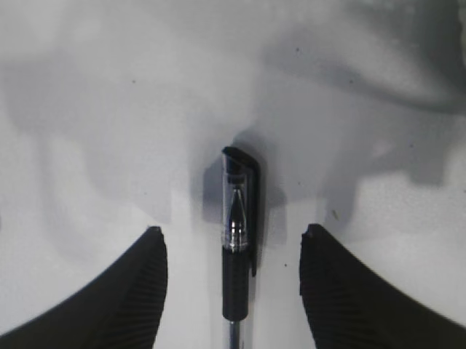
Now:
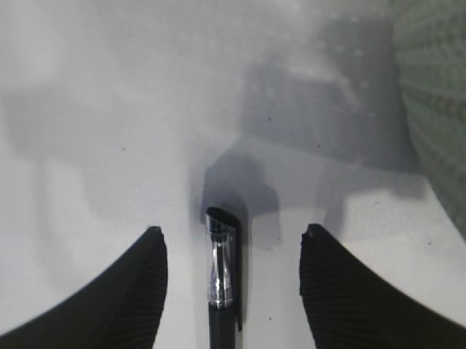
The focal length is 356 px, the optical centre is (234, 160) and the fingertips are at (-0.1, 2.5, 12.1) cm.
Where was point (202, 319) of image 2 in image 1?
[214, 262]
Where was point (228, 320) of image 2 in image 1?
[243, 264]
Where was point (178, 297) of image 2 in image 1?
[189, 243]
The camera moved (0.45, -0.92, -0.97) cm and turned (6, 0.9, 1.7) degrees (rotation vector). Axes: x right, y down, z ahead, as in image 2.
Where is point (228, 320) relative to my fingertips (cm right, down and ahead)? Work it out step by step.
In image 1: (243, 264)
Lens distortion: small
Corrected for the turn = (243, 264) rotated by (-6, -0.9, -1.7) degrees = (241, 306)
Parallax in y = 306 - 320 = -14 px
Pixels from centre = 306 - 160 = 146 px
Depth = (focal length · move down - pixels from centre · move ahead) / parallax = (356 · (-0.92) - 146 · (-0.97)) / (-14) = (-327.52 - (-141.62)) / (-14) = -185.9 / (-14) = 13.3 cm
Right of the camera = (x - centre x) · depth / focal length = (228 - 234) · 13.3 / 356 = -0.2 cm
Down from the camera = (y - centre y) · depth / focal length = (320 - 160) · 13.3 / 356 = 6.0 cm
Offset = (right, down, depth) - fingertips = (-0.2, 6.0, 13.3) - (-0.1, 2.5, 12.1) = (-0.1, 3.5, 1.2) cm
Between the fingers? no
